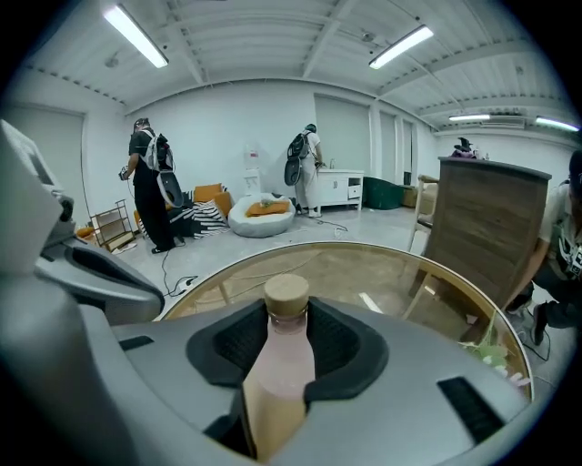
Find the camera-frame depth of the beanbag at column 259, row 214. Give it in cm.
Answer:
approximately 170.3 cm
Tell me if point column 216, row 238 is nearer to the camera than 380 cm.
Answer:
yep
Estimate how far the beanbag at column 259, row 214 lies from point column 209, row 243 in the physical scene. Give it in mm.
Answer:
approximately 722 mm
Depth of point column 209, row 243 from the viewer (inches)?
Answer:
approximately 60.9 in
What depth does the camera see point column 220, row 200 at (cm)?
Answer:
approximately 199.9 cm
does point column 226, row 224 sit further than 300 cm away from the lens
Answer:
nope
